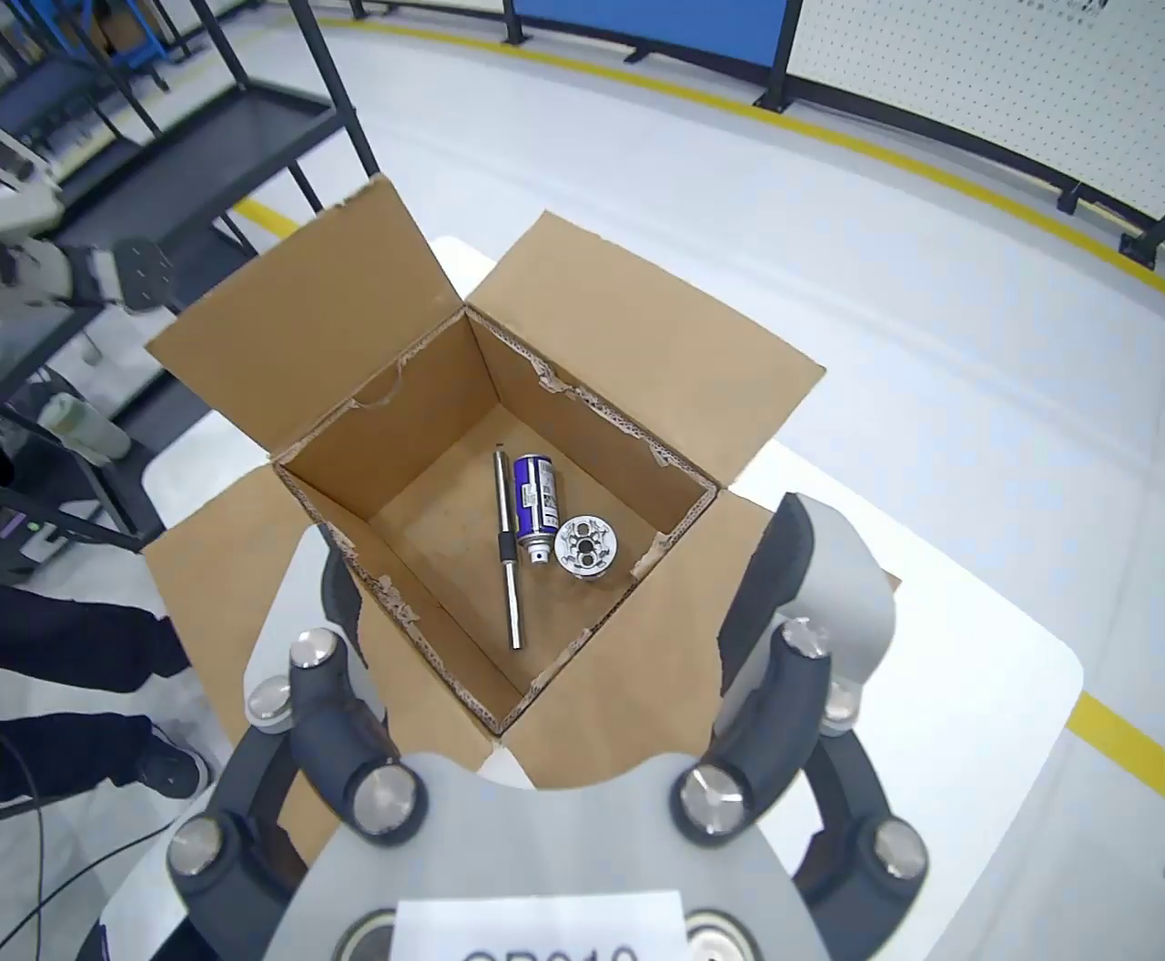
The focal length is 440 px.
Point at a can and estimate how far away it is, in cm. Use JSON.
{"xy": [535, 499], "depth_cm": 45.1}
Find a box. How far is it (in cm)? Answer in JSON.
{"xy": [378, 389], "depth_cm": 41.0}
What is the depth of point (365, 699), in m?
0.080
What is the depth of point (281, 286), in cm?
33.5
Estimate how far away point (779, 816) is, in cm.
36.7
